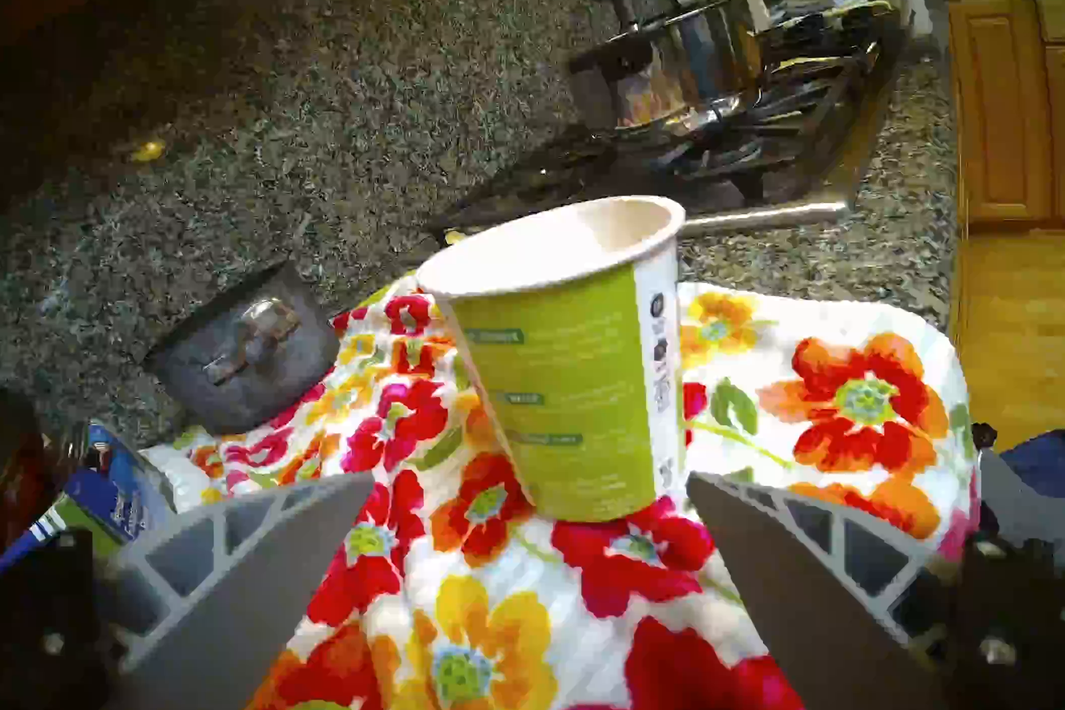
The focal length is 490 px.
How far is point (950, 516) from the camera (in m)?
0.134
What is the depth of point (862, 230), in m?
0.262
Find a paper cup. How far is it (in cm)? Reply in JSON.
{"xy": [571, 360], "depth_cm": 13.4}
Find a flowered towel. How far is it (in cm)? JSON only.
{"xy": [512, 648], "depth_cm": 15.0}
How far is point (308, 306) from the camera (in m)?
0.421
